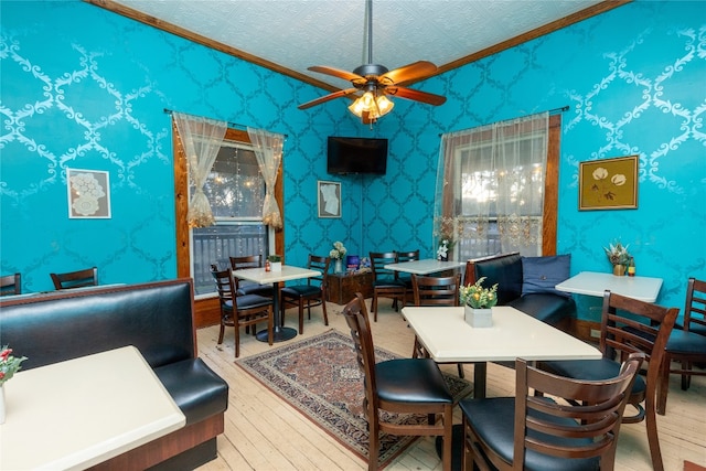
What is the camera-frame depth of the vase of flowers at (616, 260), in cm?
314.6
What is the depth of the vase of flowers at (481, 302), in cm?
177.0
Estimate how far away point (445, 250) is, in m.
4.457
